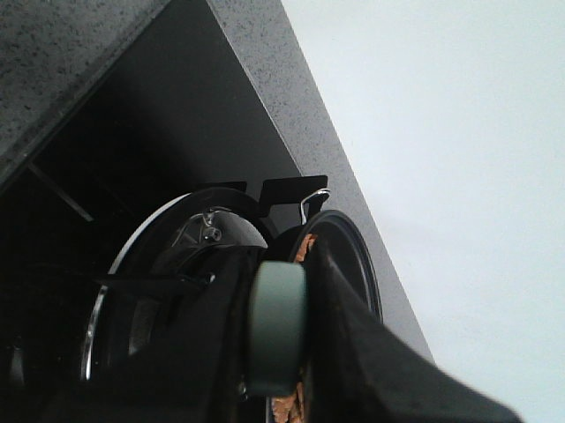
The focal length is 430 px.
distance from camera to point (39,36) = 0.192 m
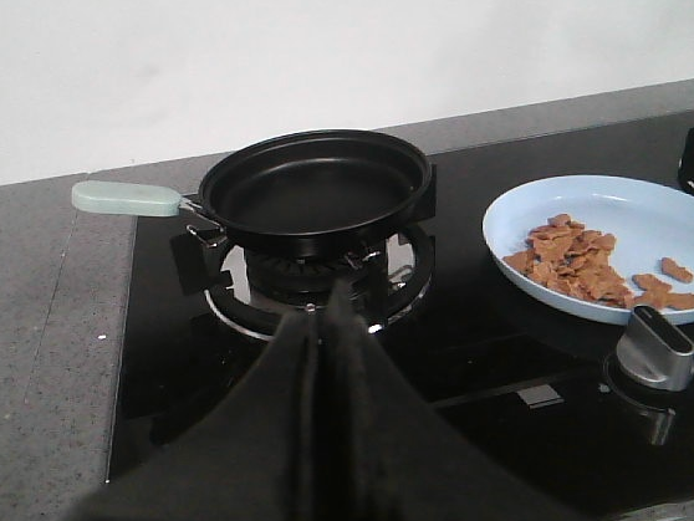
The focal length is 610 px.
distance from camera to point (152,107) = 0.653 m
